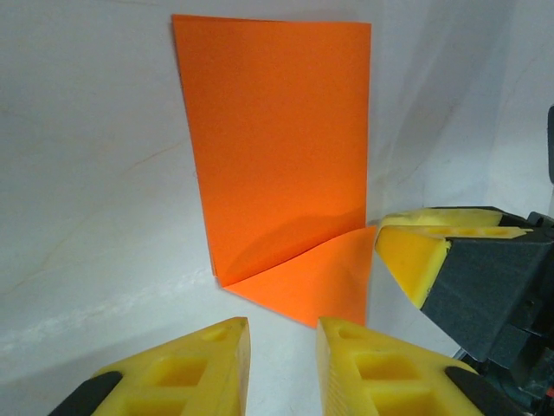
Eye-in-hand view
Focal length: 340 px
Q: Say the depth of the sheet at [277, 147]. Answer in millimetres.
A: roughly 150mm
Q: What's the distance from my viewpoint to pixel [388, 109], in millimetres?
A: roughly 200mm
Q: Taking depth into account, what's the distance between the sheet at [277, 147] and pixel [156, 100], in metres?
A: roughly 0.056m
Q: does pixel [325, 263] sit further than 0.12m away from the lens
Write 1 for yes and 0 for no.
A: 1
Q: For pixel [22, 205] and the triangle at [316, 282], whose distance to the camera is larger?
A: the triangle at [316, 282]
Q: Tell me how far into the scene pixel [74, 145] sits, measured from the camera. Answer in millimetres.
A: roughly 99mm
